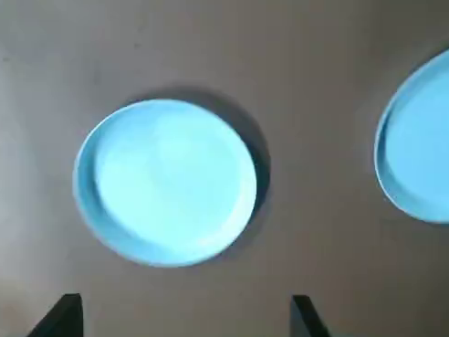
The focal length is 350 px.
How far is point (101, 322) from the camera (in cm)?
45.5
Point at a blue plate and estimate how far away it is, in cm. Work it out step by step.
Position in the image: (165, 173)
Endpoints: (74, 183), (255, 183)
Span in pixels = 255 - 74 = 181 px
True span ≈ 18.6 cm
Distance from the camera = focal length × true span / span in pixels = 350 × 18.6 / 181 = 36.0 cm
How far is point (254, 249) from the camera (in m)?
0.409
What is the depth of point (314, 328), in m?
0.110
